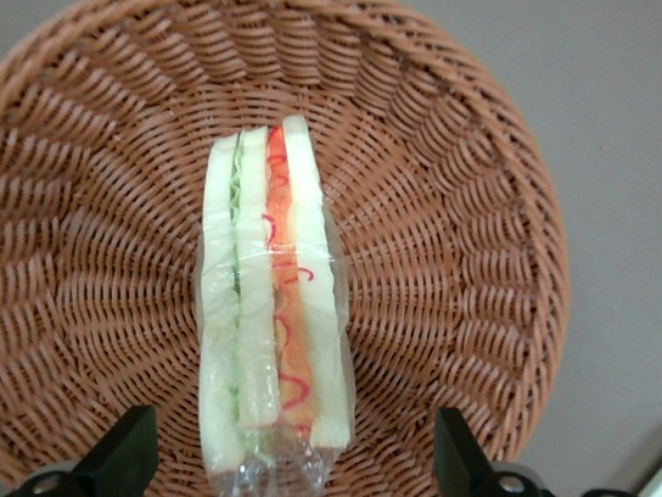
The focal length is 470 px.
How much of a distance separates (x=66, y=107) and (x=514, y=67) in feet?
0.75

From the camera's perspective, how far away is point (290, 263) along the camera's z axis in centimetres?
17.3

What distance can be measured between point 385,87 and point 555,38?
0.354 ft

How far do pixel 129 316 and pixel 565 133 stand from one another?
259mm

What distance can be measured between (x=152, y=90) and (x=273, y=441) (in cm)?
17.8

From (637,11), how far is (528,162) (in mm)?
130

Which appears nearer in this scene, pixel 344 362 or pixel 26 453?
pixel 344 362

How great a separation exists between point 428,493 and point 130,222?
0.21m

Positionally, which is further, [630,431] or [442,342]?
[630,431]

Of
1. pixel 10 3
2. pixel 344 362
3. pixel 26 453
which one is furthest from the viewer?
pixel 10 3

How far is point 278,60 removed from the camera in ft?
0.76

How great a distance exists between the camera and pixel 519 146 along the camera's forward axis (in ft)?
0.67

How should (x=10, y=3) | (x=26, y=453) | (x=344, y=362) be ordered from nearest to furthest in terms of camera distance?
(x=344, y=362) < (x=26, y=453) < (x=10, y=3)

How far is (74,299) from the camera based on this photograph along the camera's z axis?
0.25 m

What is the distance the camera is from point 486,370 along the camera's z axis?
0.774ft

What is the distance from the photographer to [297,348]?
0.519 ft

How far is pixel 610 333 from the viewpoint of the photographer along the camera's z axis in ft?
0.90

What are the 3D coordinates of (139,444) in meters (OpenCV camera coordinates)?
(-0.055, 0.056, 0.134)

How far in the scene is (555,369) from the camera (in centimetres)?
21.5

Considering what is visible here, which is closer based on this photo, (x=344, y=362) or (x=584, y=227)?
(x=344, y=362)

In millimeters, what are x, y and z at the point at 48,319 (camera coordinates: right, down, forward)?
(-151, 38, 250)

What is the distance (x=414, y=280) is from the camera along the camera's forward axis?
25.4 cm

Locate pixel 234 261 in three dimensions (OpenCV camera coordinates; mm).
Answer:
(-36, 5, 177)
